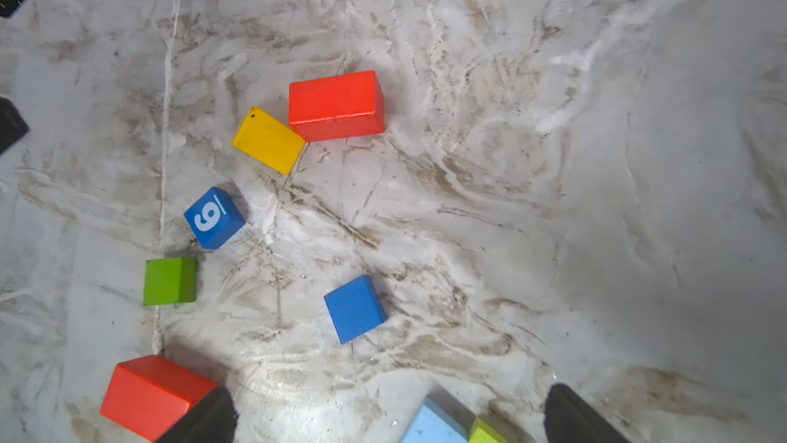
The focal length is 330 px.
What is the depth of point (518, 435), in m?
0.19
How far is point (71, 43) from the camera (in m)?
0.31
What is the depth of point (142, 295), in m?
0.25
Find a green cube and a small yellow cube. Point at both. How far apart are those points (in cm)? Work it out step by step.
Green cube: pixel (169, 274), depth ~ 23.1 cm
Small yellow cube: pixel (265, 139), depth ~ 23.3 cm
Gap across the image ~ 11.0 cm
Depth gap = 23.3 - 23.1 = 0.2 cm
Total distance = sqrt(gap across the image**2 + depth gap**2) = sqrt(11.0**2 + 0.2**2) = 11.0 cm
